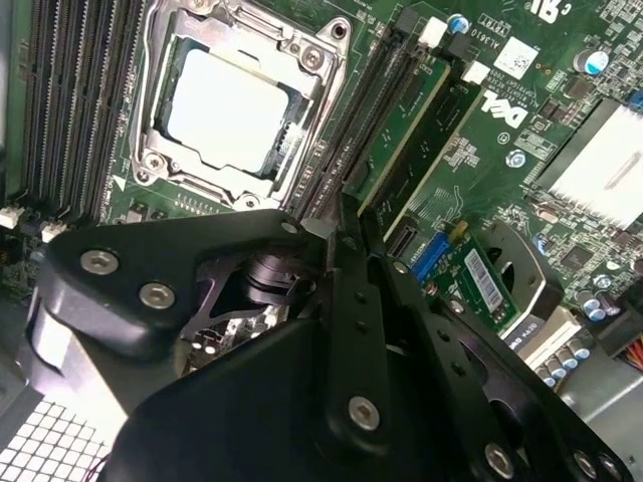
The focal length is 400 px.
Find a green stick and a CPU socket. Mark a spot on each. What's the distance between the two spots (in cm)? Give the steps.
Green stick: pixel (407, 125), depth ~ 15.4 cm
CPU socket: pixel (226, 105), depth ~ 16.2 cm
Gap in the image plane ~ 7.3 cm
Depth gap = 16.2 - 15.4 = 0.8 cm
Total distance = sqrt(gap in the image plane**2 + depth gap**2) = sqrt(7.3**2 + 0.8**2) = 7.3 cm
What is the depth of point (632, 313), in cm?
19.8
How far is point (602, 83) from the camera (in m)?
0.158
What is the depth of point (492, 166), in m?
0.177
